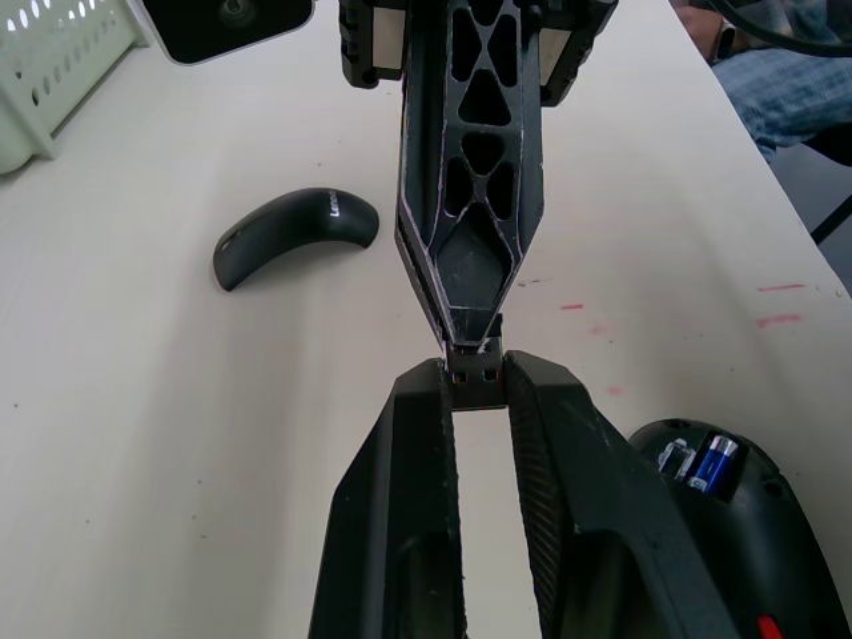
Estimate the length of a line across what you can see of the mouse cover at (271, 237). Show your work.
Physical size ~ 10.9 cm
Endpoints: (213, 256), (371, 206)
Apparent size = sqrt((371 - 213)**2 + (256 - 206)**2) = 166 px
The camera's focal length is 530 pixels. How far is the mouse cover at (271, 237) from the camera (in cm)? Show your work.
Distance = focal length * physical size / apparent size = 530 * 10.9 / 166 = 34.8 cm
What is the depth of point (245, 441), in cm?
27.1
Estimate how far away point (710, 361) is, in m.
0.25
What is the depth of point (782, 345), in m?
0.25
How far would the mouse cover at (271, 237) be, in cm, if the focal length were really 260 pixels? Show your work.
Distance = focal length * physical size / apparent size = 260 * 10.9 / 166 = 17.1 cm
